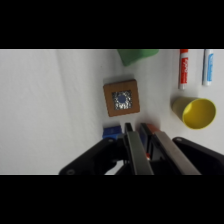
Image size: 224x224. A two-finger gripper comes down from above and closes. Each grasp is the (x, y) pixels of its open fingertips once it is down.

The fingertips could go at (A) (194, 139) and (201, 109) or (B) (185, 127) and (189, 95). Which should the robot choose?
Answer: B

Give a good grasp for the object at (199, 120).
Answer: [[182, 125], [201, 96]]

